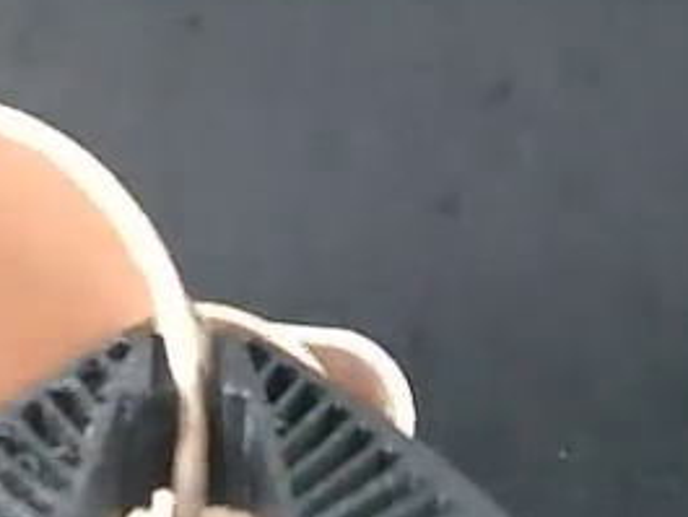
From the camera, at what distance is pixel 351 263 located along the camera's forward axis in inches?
14.91

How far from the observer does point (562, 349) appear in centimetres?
36.2

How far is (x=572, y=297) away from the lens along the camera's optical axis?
0.367m

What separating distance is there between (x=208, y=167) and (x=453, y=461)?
12.5 cm

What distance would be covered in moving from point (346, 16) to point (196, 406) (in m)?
0.299

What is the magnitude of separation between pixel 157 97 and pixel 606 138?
0.153 m

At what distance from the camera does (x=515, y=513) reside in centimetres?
34.7

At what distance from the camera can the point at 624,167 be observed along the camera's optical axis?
38.0cm

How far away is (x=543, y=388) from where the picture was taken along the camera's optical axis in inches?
14.12

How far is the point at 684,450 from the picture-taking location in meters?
0.348

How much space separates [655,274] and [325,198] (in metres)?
0.105

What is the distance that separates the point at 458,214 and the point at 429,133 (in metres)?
0.030

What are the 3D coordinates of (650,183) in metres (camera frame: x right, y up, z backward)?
(0.096, 0.024, -0.378)

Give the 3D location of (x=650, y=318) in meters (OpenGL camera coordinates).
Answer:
(0.091, -0.017, -0.362)

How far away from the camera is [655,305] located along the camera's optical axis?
1.193ft

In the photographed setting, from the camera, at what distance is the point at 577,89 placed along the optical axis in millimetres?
392

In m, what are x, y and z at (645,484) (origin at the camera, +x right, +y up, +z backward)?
(0.084, -0.063, -0.346)
